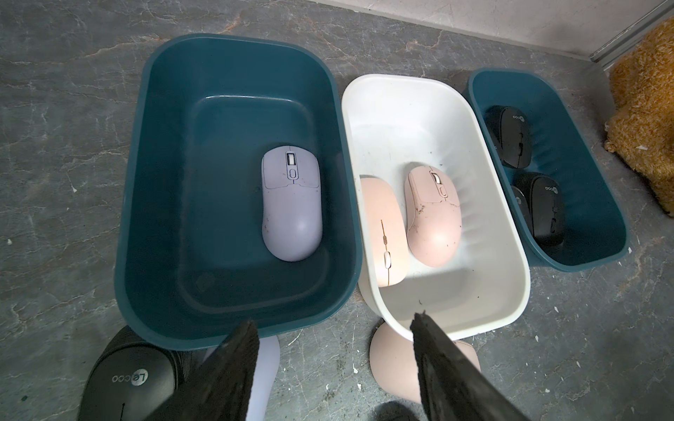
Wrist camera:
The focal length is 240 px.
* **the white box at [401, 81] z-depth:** 26.6 centimetres
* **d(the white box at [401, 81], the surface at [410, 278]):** 20.5 centimetres
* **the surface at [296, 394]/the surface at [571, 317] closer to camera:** the surface at [296, 394]
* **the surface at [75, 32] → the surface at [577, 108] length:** 77.0 centimetres
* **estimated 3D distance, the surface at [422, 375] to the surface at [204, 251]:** 20.0 centimetres
